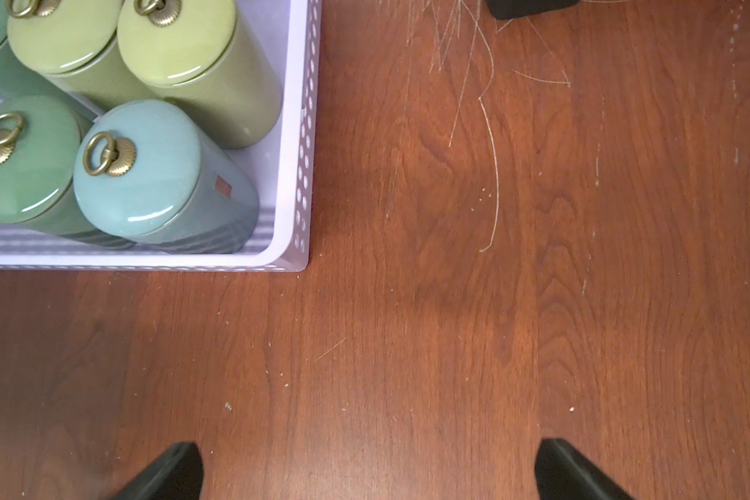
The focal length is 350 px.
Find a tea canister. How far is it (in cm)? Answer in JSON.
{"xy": [189, 44], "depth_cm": 20.7}
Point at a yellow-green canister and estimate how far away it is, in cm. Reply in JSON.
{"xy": [63, 7], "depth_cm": 21.9}
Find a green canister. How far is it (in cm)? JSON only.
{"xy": [24, 141], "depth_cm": 20.8}
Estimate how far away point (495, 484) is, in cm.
22.6
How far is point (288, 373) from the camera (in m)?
0.25
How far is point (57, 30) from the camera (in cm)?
21.8
